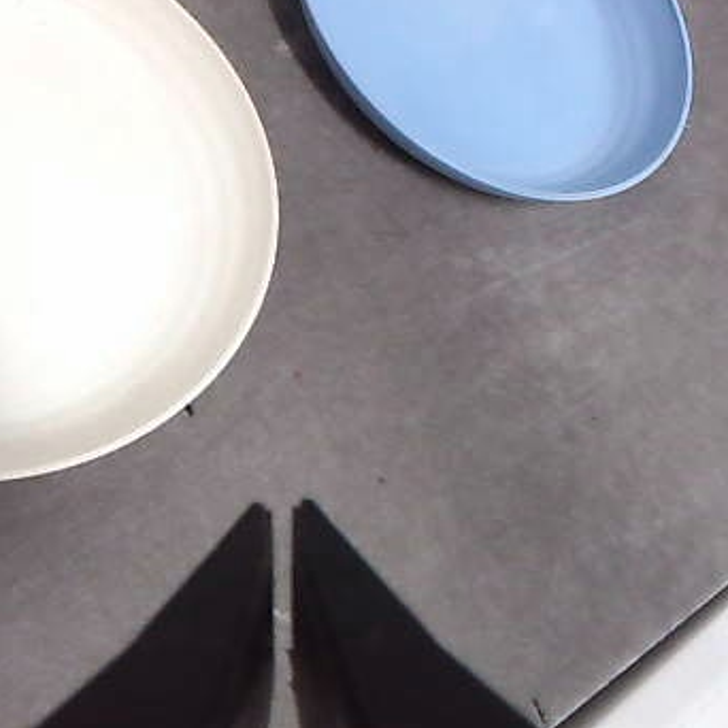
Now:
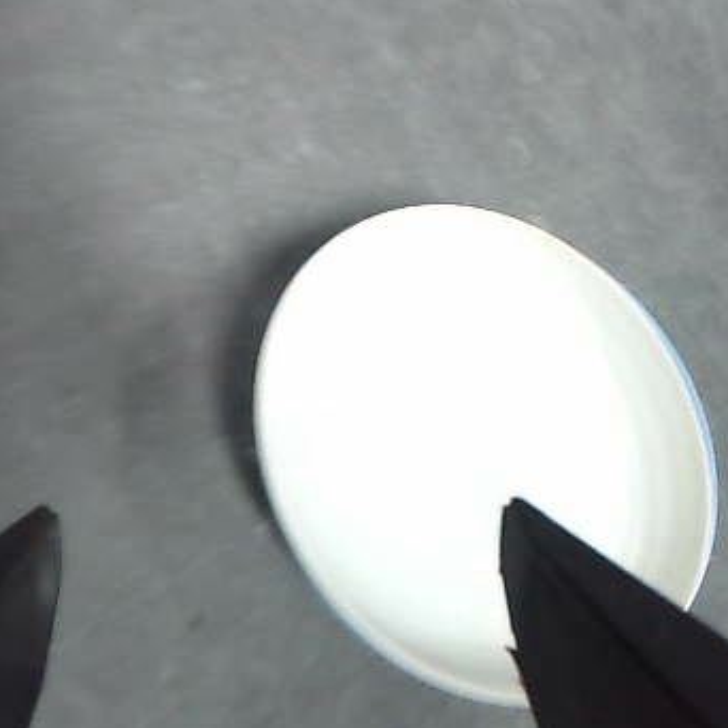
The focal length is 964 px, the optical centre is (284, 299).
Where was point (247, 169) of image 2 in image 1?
out of view
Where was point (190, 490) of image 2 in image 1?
[221, 0]
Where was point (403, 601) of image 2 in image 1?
[414, 122]
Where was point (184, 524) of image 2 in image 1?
[214, 25]
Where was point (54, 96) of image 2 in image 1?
out of view
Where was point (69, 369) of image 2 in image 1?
out of view
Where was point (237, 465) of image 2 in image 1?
out of view
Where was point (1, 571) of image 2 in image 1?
on the gripper
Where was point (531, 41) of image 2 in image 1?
out of view
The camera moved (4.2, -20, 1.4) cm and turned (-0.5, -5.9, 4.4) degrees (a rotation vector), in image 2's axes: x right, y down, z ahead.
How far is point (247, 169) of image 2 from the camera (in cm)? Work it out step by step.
Same point in image 1: out of view, so can't triangulate
Depth by eye ≈ 44.5 cm
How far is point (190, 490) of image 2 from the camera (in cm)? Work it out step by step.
Same point in image 1: (221, 0)
Lens distortion: small
With the camera's turn undone = (221, 0) rotated by (0.5, 5.9, -4.4) degrees = (297, -7)
Parallax in y = -7 − 490 = -497 px
Pixels from centre = -7 − 299 = -306 px
Depth = (focal length × move down − pixels from centre × move ahead) ÷ parallax = (964 × (-20) − (-306) × 1.4) ÷ (-497) = (-19280 − (-428.4)) ÷ (-497) = -18851.6 ÷ (-497) = 37.9 cm
